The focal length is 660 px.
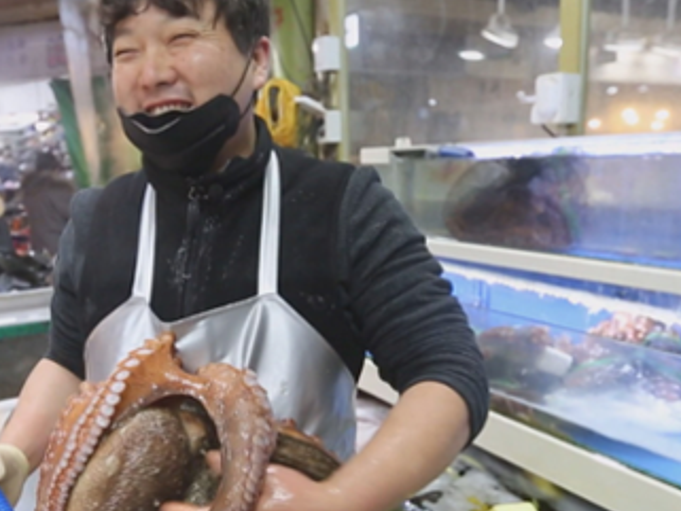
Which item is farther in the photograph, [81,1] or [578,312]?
[81,1]

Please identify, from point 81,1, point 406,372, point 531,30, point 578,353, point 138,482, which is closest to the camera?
point 138,482

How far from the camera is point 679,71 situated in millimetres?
2515

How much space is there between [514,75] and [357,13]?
3.88 ft

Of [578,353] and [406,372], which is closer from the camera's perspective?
[406,372]

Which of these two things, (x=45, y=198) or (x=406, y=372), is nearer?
(x=406, y=372)

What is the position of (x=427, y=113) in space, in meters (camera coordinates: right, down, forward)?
(0.41, -0.72, 3.55)

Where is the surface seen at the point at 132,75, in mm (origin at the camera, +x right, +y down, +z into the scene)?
(-296, -257, 905)

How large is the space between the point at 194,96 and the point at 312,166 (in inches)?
9.0

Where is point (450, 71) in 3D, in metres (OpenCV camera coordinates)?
(0.51, -0.90, 3.43)

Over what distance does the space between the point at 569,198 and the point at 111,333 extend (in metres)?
1.97

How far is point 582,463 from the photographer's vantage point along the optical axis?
2.19 meters

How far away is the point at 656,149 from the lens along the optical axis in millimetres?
2259

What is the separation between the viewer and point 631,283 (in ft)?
7.29

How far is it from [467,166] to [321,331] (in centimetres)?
204

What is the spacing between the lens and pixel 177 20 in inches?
35.5

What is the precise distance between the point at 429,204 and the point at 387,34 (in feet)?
4.02

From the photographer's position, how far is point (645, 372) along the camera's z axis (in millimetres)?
2336

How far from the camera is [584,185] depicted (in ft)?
8.22

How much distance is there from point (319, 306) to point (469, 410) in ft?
0.81

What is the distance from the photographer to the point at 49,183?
418cm

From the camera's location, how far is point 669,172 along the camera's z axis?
7.44ft

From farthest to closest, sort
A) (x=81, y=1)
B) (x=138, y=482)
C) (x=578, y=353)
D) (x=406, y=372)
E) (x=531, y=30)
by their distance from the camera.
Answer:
1. (x=81, y=1)
2. (x=531, y=30)
3. (x=578, y=353)
4. (x=406, y=372)
5. (x=138, y=482)
